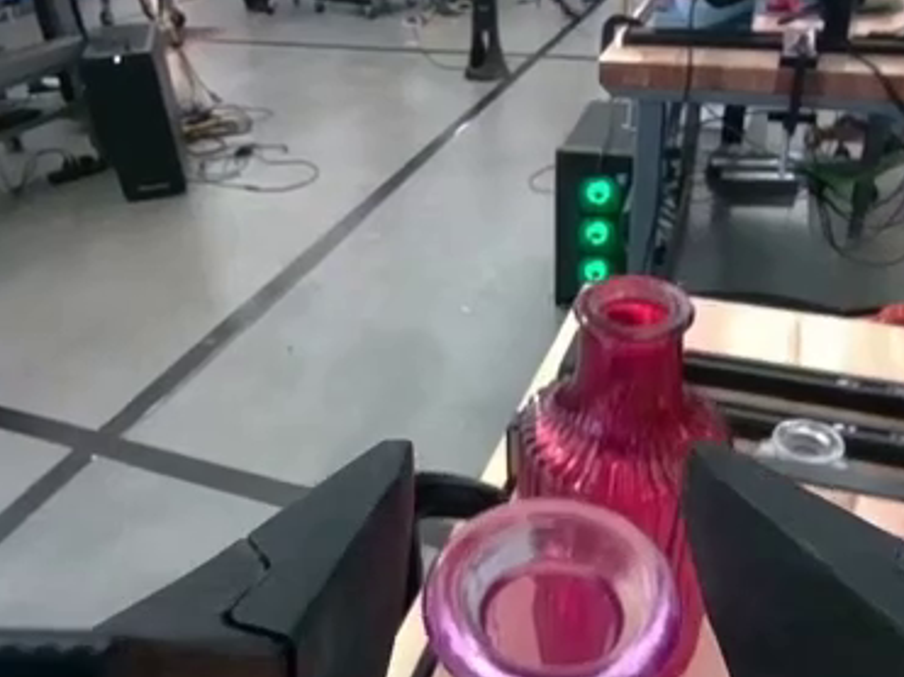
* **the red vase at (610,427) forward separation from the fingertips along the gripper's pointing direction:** 9 centimetres
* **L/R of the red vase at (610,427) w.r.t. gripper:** right
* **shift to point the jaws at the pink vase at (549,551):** 0 centimetres to the left, then 1 centimetre down
